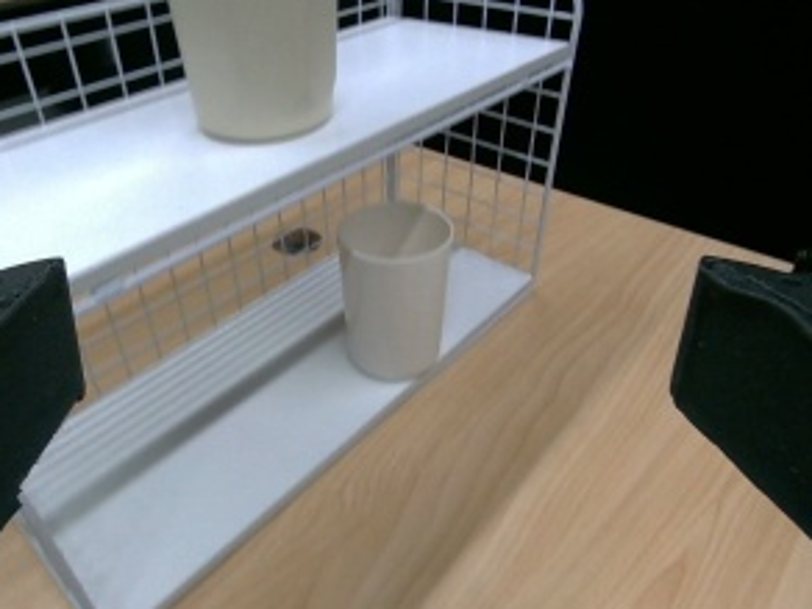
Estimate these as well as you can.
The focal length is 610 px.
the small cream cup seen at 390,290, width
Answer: Edge to edge, the small cream cup seen at 390,290 spans 6.4 cm.
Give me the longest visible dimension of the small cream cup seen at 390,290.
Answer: The longest measurement of the small cream cup seen at 390,290 is around 11.6 cm.
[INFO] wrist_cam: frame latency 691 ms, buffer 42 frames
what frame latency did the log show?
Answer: The log shows a frame latency of 691 ms.
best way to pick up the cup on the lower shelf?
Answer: Gently, by its sides, kept upright
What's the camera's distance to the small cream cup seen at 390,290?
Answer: The distance from the camera to the small cream cup seen at 390,290 is 36.0 cm.
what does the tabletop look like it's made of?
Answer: Wood or wood-look laminate
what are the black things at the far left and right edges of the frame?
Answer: The gripper's fingers
